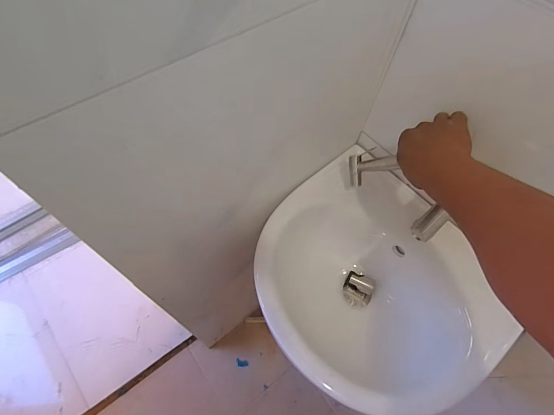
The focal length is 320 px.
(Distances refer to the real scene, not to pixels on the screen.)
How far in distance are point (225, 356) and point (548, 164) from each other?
1.12 m

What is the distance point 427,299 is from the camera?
554mm

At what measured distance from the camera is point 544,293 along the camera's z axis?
0.25 m

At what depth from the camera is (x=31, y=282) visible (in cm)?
124.8

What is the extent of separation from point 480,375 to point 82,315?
123.6 cm

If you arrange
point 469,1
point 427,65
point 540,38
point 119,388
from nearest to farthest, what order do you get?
1. point 540,38
2. point 469,1
3. point 427,65
4. point 119,388

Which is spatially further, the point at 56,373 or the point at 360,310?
the point at 56,373

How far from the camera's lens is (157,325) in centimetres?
118.2

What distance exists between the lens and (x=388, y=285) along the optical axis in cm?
60.9

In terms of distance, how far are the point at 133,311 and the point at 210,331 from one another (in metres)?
0.33

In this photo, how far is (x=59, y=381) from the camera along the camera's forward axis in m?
1.09

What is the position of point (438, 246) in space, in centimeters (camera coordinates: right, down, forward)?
(28.1, 6.8, 55.7)

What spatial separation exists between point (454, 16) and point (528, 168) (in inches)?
10.91

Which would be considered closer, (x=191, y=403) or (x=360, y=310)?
(x=360, y=310)

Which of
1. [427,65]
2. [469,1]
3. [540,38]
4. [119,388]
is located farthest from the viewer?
[119,388]

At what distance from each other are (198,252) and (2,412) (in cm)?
105.0

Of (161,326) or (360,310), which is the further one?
(161,326)

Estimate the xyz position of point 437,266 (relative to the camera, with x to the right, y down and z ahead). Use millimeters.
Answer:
(279, 102, 553)

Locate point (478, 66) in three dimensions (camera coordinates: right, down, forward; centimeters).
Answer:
(33.3, -23.3, 52.8)

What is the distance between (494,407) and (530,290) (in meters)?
1.10

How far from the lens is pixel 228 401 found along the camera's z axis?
3.806ft

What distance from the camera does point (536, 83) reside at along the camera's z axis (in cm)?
46.9

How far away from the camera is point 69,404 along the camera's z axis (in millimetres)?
1057
